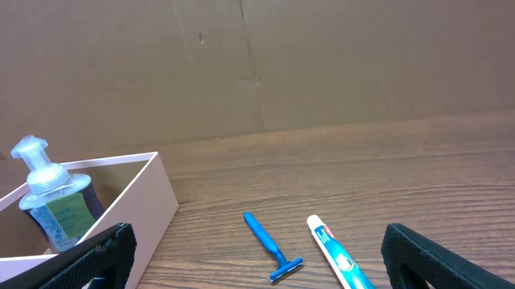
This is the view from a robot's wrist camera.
### Need to know: does aligning with the teal toothpaste tube at 351,276 require a leftward move of the jaws?
A) Yes B) No
B) No

### Along the gripper frame's vertical axis, how far is the teal toothpaste tube at 351,276 from where the gripper points?
A) 15 centimetres up B) 15 centimetres down
B) 15 centimetres down

### Tell me whether the jaws would still fall short of the teal toothpaste tube at 351,276 once pushed 20 centimetres along their axis.
A) Yes B) No
B) No

